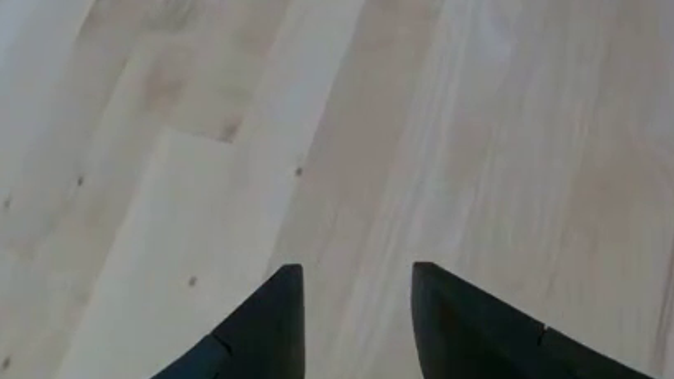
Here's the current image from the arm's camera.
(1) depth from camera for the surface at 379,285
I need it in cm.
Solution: Looks like 27.3 cm.
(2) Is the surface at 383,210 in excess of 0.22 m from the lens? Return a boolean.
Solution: True
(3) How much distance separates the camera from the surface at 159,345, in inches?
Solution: Roughly 10.9 in.
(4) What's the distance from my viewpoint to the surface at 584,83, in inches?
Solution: 11.6 in from the camera.
